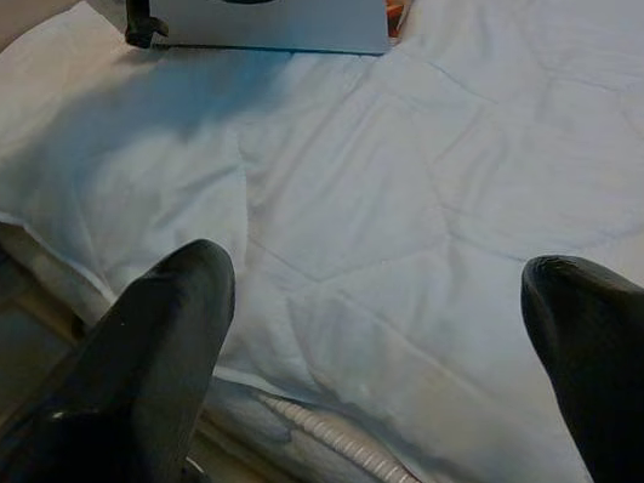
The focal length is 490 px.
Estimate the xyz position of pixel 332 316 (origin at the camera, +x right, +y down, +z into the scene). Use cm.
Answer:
(0.5, 3.7, 24.1)

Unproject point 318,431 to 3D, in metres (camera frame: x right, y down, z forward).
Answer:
(-0.002, 0.103, 0.270)

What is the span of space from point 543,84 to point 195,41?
0.823 feet

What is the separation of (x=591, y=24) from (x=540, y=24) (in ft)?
0.101

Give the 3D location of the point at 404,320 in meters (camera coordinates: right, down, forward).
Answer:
(0.038, 0.037, 0.227)

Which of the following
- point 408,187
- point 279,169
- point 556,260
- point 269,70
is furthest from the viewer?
point 269,70

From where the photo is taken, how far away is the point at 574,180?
23.3 centimetres

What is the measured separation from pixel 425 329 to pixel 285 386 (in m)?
0.087

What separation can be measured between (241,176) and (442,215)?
12.3 cm

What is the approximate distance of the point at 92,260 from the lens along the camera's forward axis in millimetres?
326

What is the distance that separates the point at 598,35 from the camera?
29.4cm

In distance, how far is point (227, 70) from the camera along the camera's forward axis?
348 mm

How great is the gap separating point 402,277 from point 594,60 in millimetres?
183

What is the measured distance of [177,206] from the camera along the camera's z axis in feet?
0.990

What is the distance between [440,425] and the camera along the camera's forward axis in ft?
0.705

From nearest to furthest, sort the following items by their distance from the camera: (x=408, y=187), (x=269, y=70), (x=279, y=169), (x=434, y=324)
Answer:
(x=434, y=324) → (x=408, y=187) → (x=279, y=169) → (x=269, y=70)

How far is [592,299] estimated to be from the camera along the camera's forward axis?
7.6 centimetres

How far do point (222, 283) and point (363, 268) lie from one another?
15.0cm

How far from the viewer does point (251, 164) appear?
296mm

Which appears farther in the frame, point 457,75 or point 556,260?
point 457,75

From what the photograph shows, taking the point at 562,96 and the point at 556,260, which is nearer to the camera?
the point at 556,260

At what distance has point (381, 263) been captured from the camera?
240 millimetres

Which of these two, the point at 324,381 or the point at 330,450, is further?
the point at 330,450
